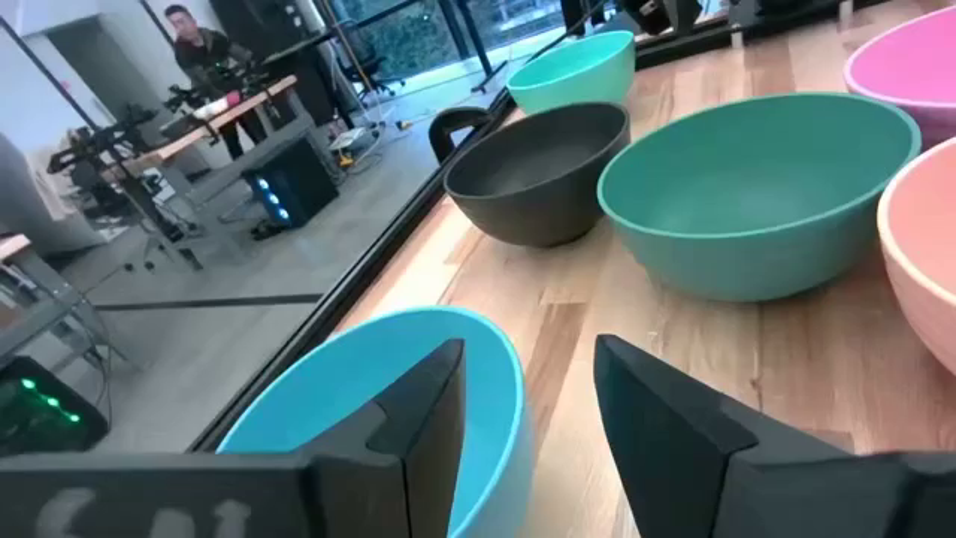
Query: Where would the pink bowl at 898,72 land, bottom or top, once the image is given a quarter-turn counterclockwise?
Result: top
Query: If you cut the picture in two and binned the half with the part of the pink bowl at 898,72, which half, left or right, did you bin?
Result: right
